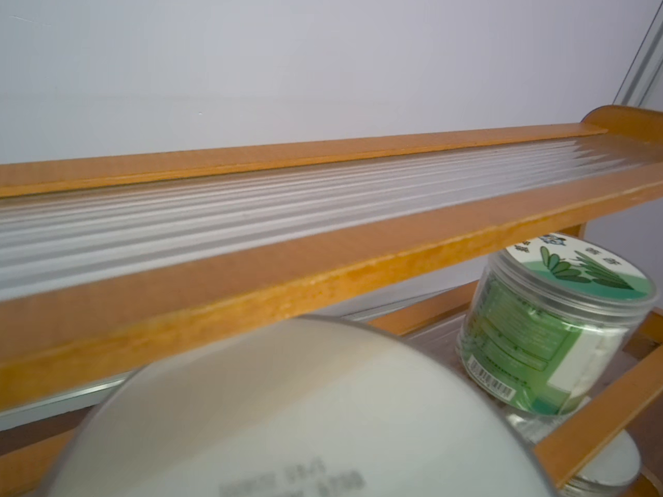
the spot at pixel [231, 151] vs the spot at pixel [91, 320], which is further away spot at pixel [231, 151]
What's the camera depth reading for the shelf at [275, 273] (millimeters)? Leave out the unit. 75
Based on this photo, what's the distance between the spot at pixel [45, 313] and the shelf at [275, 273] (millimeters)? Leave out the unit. 43
